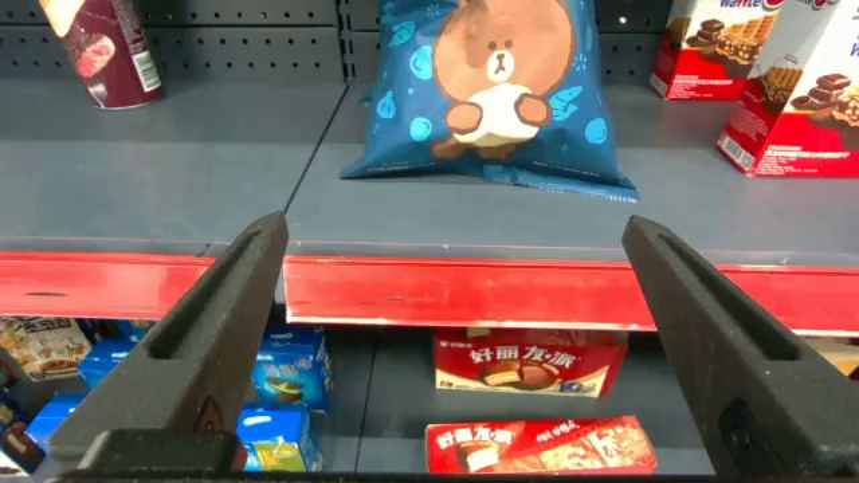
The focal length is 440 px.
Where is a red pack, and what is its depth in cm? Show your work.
Location: (588, 447)
Opposite edges: (427, 445), (650, 445)
Size in the image = 650 - 427 = 223 px
Real size ≈ 24.7 cm
Distance from the camera = focal length × real size / size in the image = 440 × 24.7 / 223 = 48.7 cm
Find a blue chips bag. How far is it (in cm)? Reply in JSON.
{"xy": [487, 109], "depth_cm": 27.2}
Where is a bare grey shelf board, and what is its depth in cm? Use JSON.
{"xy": [761, 220], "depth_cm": 28.3}
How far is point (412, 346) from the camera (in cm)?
70.6
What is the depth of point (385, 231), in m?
0.276
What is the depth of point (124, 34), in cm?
40.0
